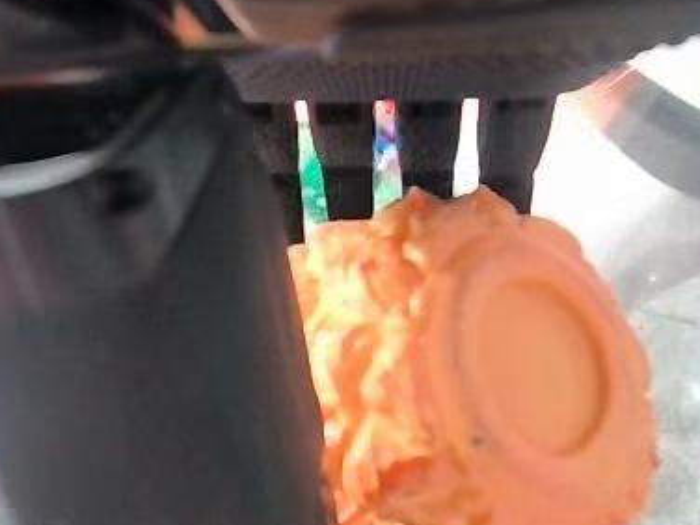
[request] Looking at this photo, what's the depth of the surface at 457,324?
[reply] approximately 9.1cm
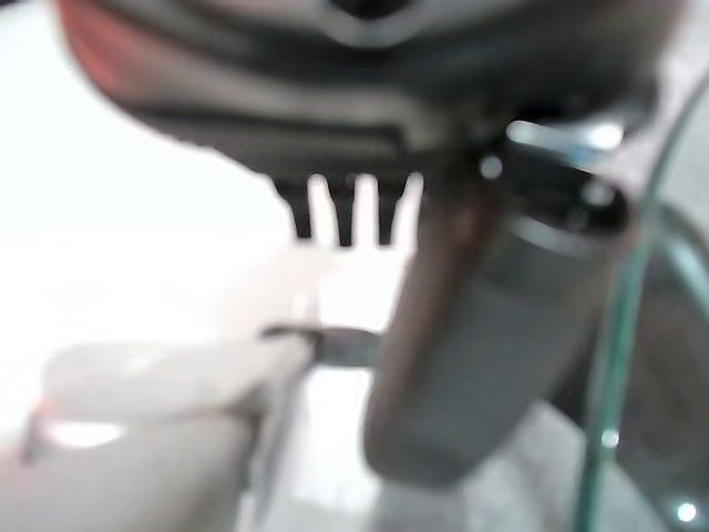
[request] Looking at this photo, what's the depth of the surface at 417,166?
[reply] approximately 6.3cm
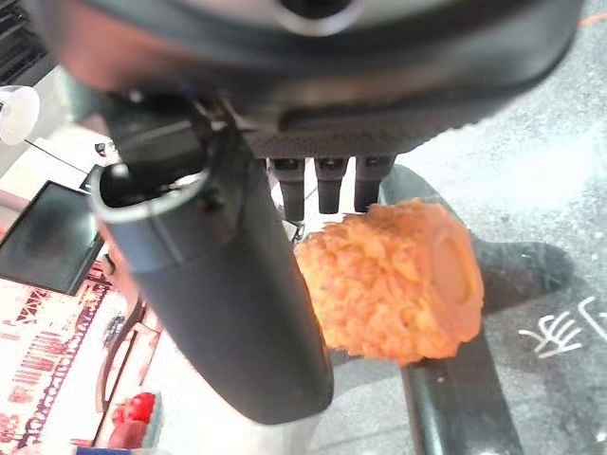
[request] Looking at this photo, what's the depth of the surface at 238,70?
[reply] approximately 4.3cm
